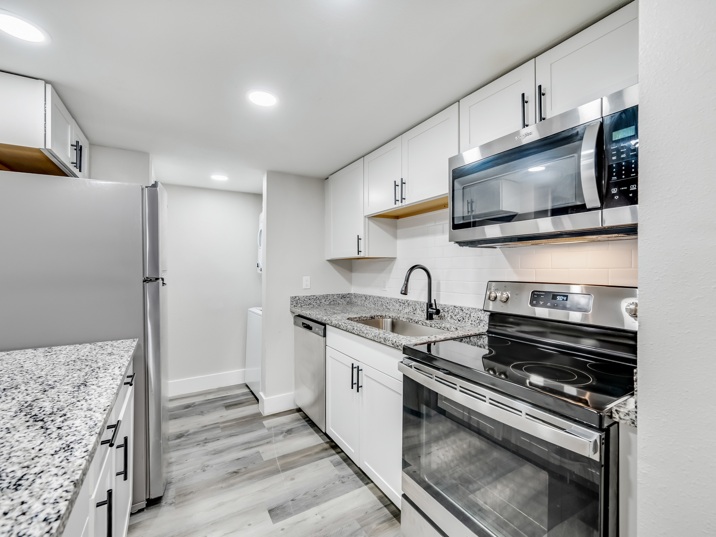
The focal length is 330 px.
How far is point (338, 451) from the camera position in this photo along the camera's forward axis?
234cm

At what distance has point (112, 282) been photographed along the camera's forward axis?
1.61m

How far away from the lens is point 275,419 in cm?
284

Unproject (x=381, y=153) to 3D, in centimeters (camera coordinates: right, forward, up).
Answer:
(17, 238, 83)

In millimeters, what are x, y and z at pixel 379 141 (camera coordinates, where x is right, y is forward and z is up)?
(155, 2329, 900)

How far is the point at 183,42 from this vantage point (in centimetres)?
132

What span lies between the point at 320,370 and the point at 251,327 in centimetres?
129

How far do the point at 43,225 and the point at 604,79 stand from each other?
236cm

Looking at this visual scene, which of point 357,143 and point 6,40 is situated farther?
point 357,143

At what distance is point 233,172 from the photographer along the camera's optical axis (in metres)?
3.00

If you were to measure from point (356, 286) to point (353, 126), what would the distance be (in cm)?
160

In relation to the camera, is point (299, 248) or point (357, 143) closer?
point (357, 143)

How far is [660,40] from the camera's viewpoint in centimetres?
74

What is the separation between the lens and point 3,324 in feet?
4.66

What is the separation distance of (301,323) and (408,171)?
1568 millimetres

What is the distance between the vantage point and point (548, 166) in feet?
4.08

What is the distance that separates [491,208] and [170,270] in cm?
313

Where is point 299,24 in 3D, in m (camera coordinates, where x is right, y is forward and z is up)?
(-0.22, 1.23, 0.91)

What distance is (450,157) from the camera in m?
1.73

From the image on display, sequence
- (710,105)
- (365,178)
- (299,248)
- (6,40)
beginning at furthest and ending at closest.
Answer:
(299,248), (365,178), (6,40), (710,105)

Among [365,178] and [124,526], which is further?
[365,178]

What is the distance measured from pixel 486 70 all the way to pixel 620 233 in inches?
36.0

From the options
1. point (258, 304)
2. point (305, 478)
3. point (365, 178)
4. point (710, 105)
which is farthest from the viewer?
point (258, 304)
